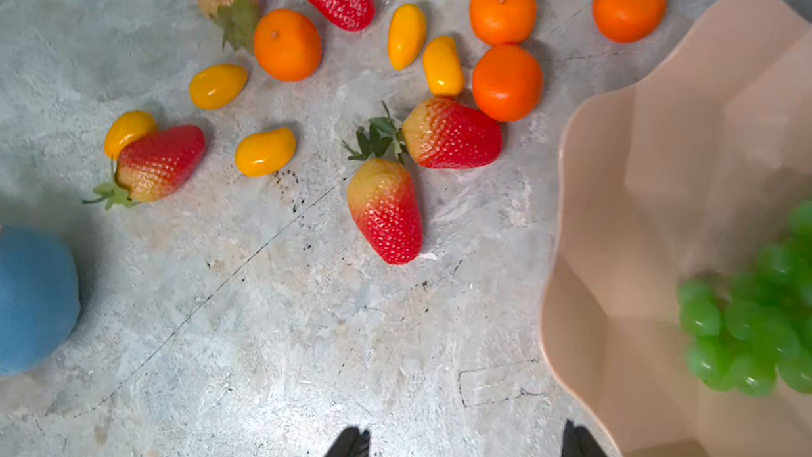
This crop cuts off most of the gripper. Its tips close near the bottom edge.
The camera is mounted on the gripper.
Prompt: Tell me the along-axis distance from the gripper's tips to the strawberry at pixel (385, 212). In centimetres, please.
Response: 16 cm

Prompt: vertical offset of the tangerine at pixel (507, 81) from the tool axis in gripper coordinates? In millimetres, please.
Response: Up by 29 mm

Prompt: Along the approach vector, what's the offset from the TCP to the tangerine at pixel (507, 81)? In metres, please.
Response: 0.20 m

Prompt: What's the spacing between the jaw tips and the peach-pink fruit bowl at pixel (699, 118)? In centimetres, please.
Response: 22 cm

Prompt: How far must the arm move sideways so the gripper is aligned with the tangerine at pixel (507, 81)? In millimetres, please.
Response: Right by 29 mm

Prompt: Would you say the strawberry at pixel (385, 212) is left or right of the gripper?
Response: Left

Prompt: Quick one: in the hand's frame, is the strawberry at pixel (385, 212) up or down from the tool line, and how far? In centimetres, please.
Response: Down by 3 cm

